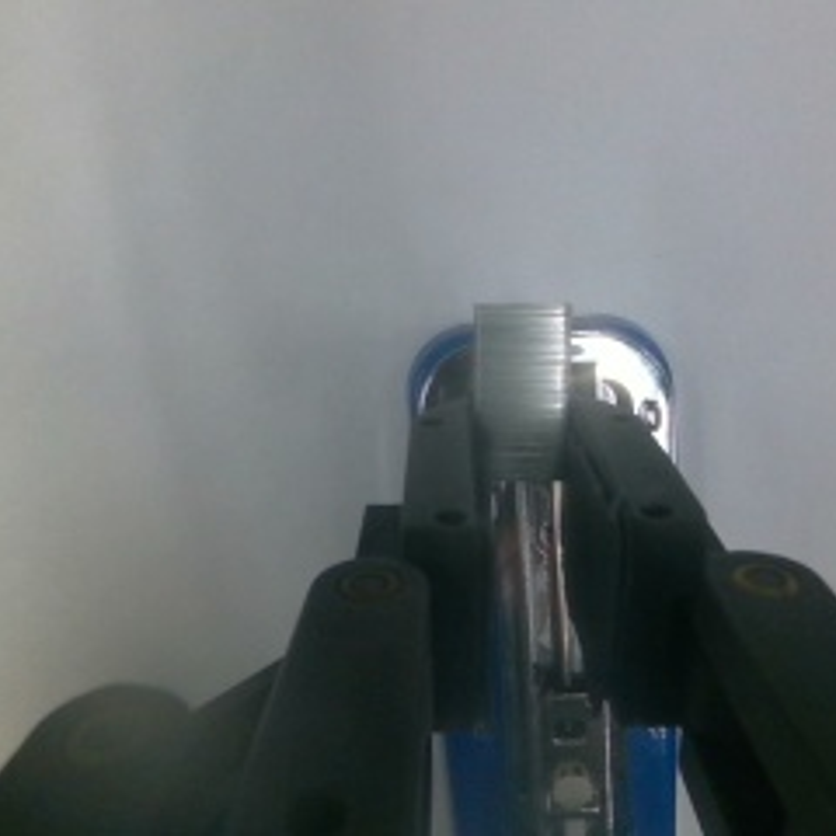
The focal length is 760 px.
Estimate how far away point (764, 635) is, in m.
0.06
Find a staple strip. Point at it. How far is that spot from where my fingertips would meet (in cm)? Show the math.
Where the fingertips would meet: pixel (511, 461), depth ≈ 11.2 cm
Staple strip: pixel (520, 384), depth ≈ 11.0 cm
Ahead = object depth − fingertip depth = 11.0 − 11.2 = -0.2 cm
Right of the fingertips ≈ 0.1 cm
Down from the fingertips ≈ -1.1 cm
Distance = √(ahead² + right² + down²) = √((-0.2)² + 0.1² + (-1.1)²) = 1.1 cm
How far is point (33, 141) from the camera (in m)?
0.17
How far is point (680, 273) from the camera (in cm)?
16.9
